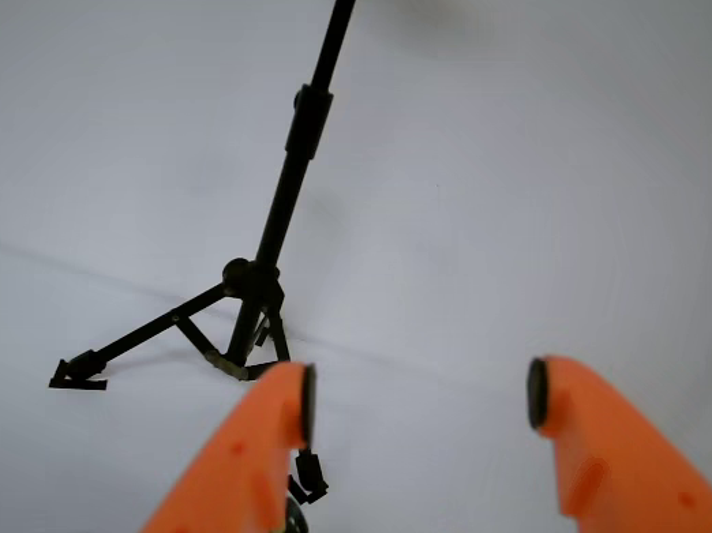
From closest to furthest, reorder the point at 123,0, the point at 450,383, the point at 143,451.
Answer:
1. the point at 143,451
2. the point at 123,0
3. the point at 450,383

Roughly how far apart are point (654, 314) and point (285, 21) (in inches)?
16.58

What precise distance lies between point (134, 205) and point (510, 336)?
359mm

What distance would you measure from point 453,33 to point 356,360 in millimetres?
292

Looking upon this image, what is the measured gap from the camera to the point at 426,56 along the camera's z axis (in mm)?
366

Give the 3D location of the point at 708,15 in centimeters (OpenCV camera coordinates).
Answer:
(28.3, -20.2, 36.2)

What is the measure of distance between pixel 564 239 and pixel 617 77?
139 millimetres

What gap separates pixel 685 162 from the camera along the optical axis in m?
0.398

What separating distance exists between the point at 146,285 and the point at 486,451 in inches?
12.78

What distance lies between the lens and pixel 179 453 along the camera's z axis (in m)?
0.289

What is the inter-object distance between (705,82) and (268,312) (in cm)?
40.0

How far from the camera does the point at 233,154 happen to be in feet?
1.269

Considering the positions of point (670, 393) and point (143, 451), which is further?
point (670, 393)

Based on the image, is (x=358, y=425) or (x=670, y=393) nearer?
(x=358, y=425)

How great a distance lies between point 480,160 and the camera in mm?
393

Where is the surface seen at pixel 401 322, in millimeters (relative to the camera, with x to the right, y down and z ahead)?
(43, 53, 435)

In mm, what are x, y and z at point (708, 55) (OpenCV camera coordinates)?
(288, -173, 371)

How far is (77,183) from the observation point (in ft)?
1.285

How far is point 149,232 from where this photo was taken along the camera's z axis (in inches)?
15.92

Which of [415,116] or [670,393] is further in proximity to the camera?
[670,393]

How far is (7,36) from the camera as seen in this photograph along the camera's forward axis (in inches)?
14.09

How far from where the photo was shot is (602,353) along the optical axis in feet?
1.479

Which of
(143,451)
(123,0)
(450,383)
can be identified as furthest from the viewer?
(450,383)
